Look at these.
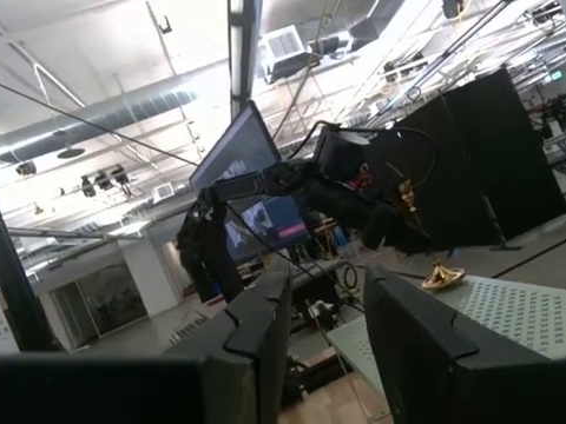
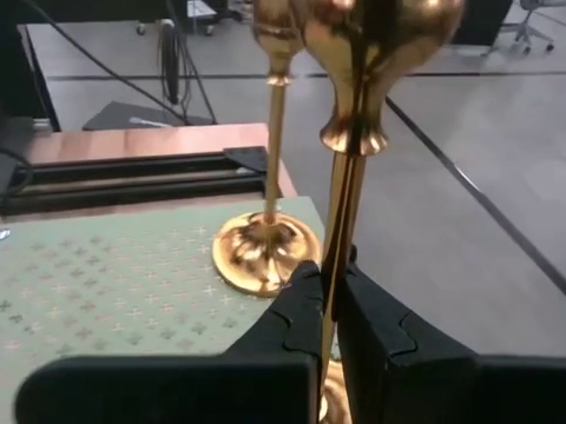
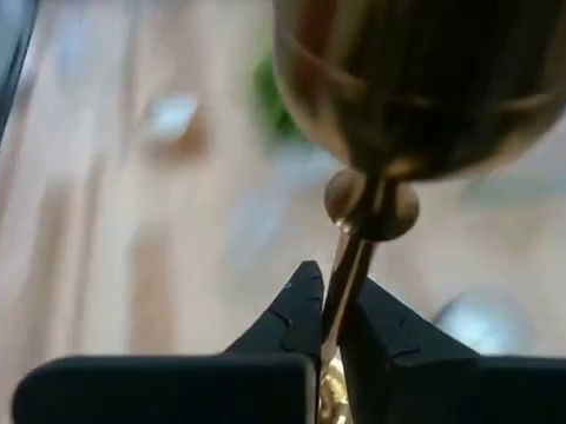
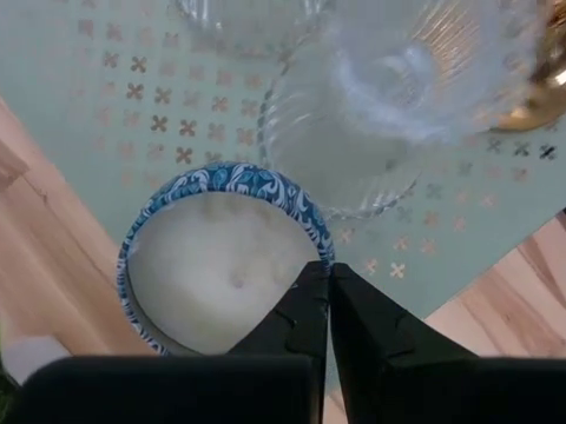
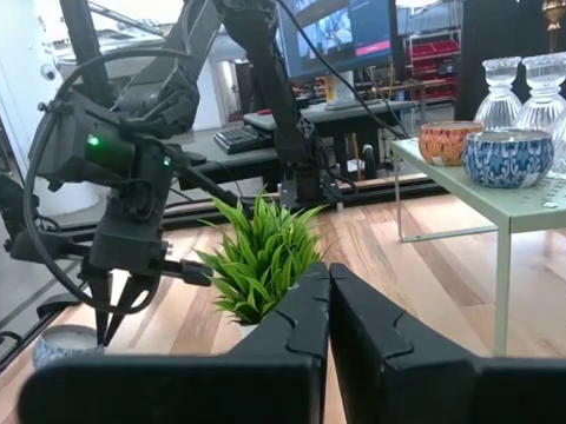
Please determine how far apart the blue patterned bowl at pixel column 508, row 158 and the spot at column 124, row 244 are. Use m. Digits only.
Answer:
0.34
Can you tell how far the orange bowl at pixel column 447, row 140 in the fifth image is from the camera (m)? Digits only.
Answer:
0.37
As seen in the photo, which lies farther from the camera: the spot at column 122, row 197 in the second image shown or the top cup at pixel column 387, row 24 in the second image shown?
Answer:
spot at column 122, row 197 in the second image shown
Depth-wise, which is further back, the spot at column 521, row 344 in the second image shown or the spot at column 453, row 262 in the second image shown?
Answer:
spot at column 453, row 262 in the second image shown
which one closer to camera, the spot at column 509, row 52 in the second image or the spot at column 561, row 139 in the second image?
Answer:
spot at column 561, row 139 in the second image
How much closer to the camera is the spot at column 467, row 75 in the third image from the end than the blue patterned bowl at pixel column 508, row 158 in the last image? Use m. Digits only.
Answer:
0.22
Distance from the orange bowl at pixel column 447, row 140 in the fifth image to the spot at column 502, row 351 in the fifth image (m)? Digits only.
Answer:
0.20
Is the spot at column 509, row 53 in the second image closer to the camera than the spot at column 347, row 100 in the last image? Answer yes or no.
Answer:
No.
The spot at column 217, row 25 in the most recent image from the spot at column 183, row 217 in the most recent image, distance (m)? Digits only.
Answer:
0.44
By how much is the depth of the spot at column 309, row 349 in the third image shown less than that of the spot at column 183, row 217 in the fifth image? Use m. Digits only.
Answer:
0.76
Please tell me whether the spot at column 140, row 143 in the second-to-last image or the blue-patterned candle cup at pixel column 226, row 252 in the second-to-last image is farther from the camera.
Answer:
spot at column 140, row 143 in the second-to-last image
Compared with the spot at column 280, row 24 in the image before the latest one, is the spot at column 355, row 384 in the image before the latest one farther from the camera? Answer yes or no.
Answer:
No.
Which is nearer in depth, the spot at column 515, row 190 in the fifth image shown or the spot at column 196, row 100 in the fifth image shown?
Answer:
spot at column 515, row 190 in the fifth image shown
